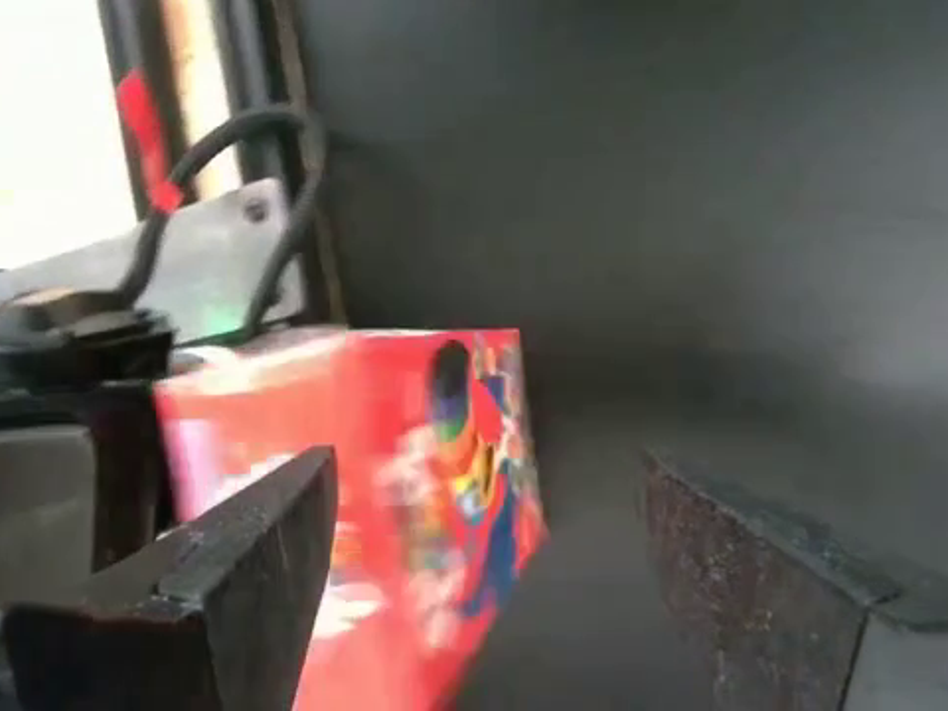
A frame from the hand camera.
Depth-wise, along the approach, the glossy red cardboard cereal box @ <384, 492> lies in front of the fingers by 1.3 centimetres.
